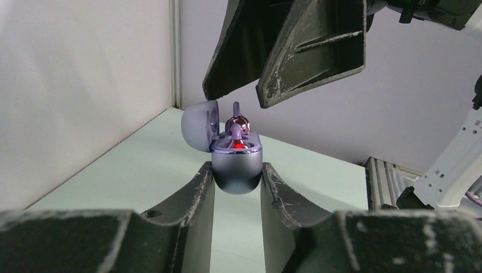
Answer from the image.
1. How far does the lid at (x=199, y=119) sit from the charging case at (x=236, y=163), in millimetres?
28 millimetres
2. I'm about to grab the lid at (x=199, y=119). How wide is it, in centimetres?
1.9 centimetres
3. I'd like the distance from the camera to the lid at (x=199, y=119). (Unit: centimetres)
12.2 centimetres
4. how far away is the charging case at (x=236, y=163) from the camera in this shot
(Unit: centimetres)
12.0 centimetres
